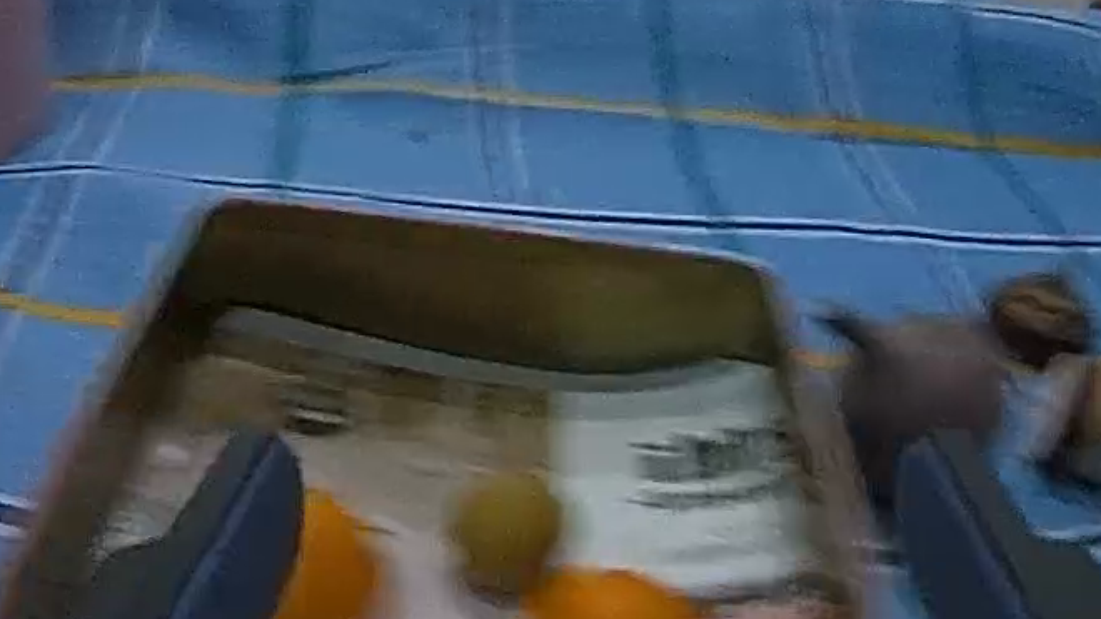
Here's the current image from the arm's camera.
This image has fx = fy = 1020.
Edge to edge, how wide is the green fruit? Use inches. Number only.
0.9

